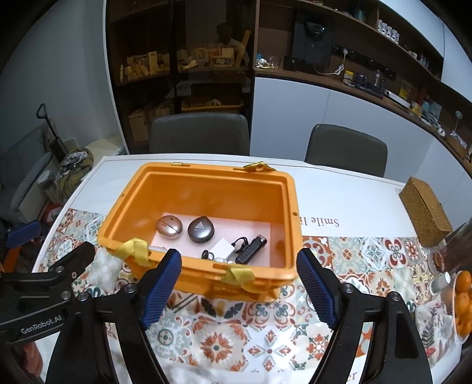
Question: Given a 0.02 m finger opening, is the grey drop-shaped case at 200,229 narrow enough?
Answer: No.

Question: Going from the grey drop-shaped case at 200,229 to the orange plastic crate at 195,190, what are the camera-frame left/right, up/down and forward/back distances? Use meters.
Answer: 0.009 m left / 0.079 m up / 0.005 m back.

